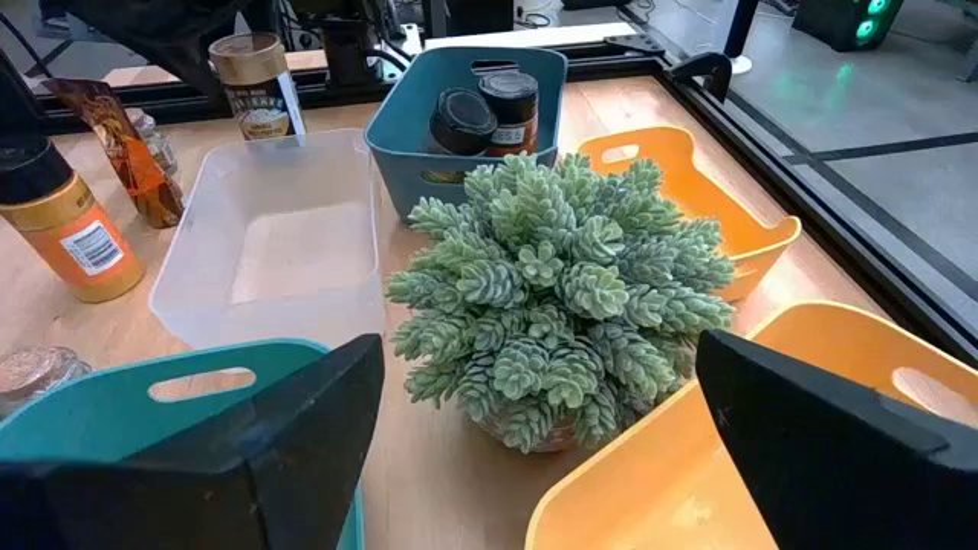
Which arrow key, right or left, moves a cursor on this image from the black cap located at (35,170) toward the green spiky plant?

Right.

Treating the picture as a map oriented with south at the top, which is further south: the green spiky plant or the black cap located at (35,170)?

The black cap.

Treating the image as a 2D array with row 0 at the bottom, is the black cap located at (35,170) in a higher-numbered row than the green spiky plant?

Yes.

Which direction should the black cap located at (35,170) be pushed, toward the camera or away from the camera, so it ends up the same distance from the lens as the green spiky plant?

Toward the camera.

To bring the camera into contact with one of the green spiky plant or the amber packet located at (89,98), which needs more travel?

The amber packet.

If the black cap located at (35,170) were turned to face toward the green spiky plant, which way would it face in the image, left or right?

Right.

